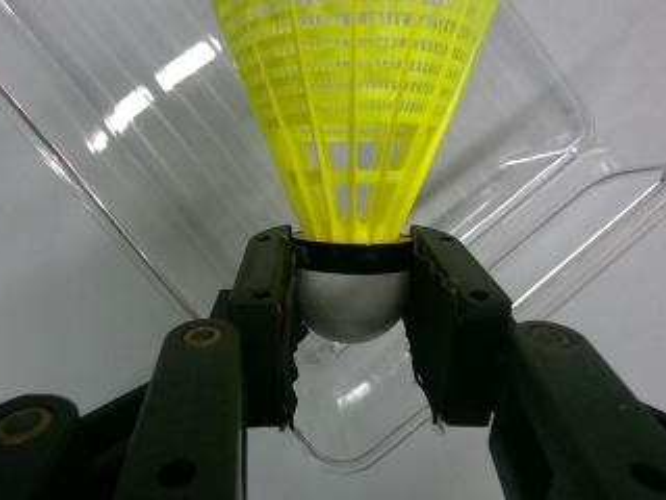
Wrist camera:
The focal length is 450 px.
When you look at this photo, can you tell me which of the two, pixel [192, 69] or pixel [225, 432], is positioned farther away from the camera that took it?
pixel [192, 69]

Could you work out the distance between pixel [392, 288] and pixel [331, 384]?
about 3.9 in

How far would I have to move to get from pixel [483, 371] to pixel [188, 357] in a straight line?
about 1.9 in

